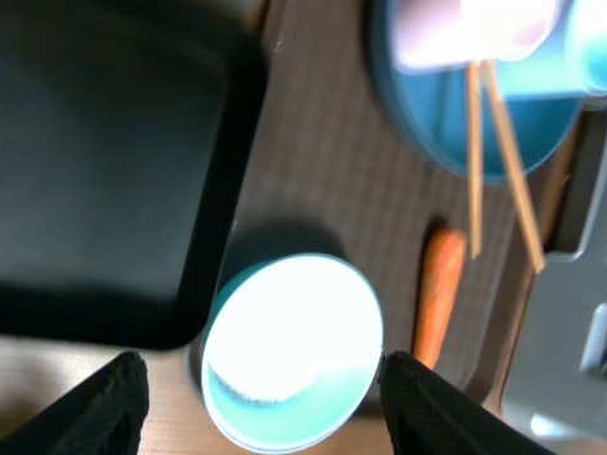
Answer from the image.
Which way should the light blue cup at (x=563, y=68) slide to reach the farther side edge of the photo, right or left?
Left
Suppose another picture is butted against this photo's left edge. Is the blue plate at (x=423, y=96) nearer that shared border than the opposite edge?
No
